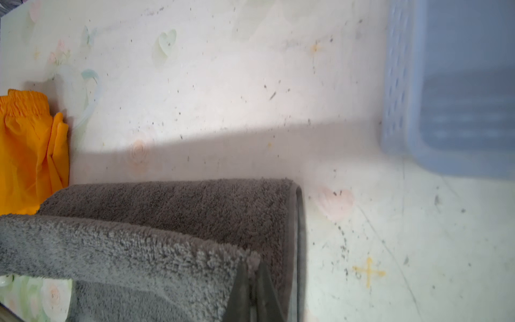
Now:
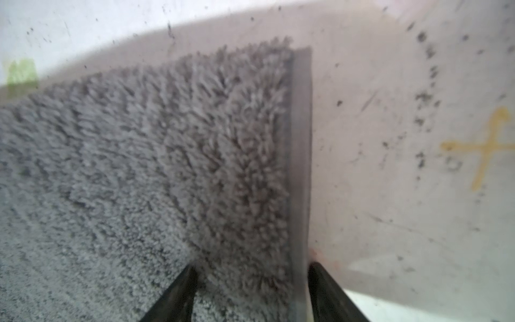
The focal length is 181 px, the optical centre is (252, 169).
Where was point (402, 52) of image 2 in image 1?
[334, 231]
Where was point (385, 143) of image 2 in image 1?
[332, 262]
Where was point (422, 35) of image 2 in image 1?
[339, 227]
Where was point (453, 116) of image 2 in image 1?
[354, 256]
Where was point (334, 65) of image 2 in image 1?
[311, 229]
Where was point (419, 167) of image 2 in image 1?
[346, 275]
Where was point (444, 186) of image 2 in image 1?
[356, 284]
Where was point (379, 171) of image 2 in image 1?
[331, 274]
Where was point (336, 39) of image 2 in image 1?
[311, 221]
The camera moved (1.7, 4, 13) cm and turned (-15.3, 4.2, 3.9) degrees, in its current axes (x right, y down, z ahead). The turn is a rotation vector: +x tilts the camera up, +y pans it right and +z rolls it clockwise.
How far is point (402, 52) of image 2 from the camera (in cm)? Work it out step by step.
In image 1: (334, 231)
Lens distortion: small, but non-square pixels can throw off triangulation
Depth ≈ 6.3 cm
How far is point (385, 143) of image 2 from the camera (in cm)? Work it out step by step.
In image 1: (332, 262)
Lens distortion: small, but non-square pixels can throw off triangulation
Depth ≈ 7.2 cm
